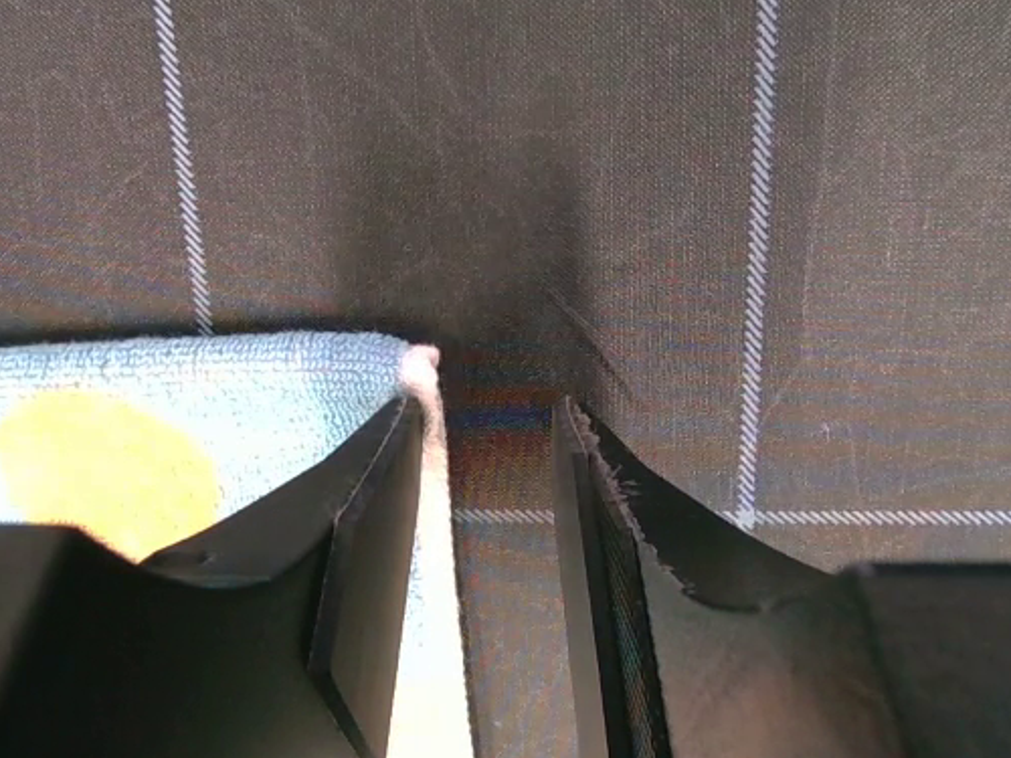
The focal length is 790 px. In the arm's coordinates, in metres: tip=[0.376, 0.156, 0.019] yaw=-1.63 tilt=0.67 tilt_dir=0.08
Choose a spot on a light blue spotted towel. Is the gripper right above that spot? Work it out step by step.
Light blue spotted towel: at (138, 441)
Going straight down, the gripper lands at: (486, 418)
Gap right in the image ≈ -0.071 m
Gap up in the image ≈ -0.007 m
Image right, in the arm's axes = (cos(yaw), sin(yaw)) = (cos(-1.63), sin(-1.63)) = (-0.059, -0.998)
Image up, in the arm's axes = (-sin(yaw), cos(yaw)) = (0.998, -0.059)
Move = gap right × image right + gap up × image up = -0.071 × (-0.059, -0.998) + (-0.007) × (0.998, -0.059) = (-0.003, 0.071) m
Goal = tip + move = (0.376, 0.156) + (-0.003, 0.071) = (0.373, 0.227) m
Length of the move = √((-0.003)² + 0.071²) = 0.071 m
Lined up (within 0.02 m)? 0.071 ≥ 0.02, so no
